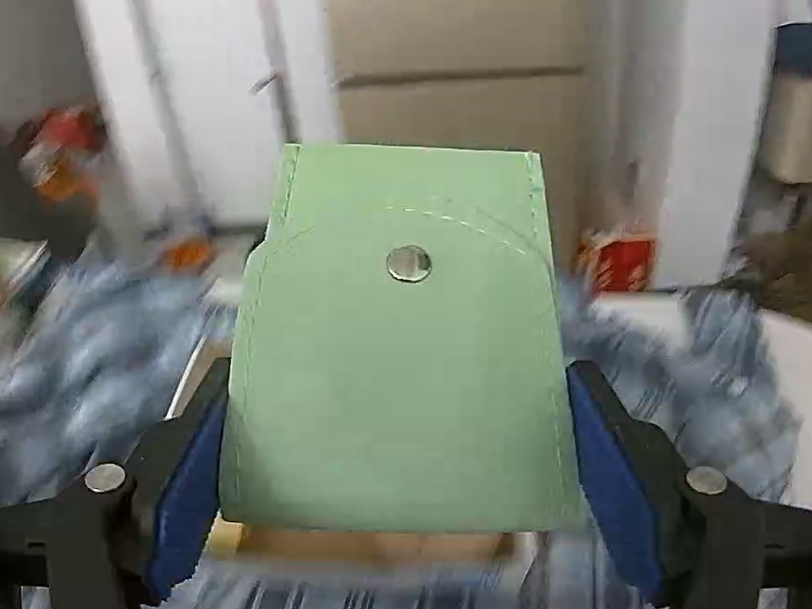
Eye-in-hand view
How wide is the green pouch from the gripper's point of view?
Maybe 68 millimetres.
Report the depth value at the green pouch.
105 millimetres or so.
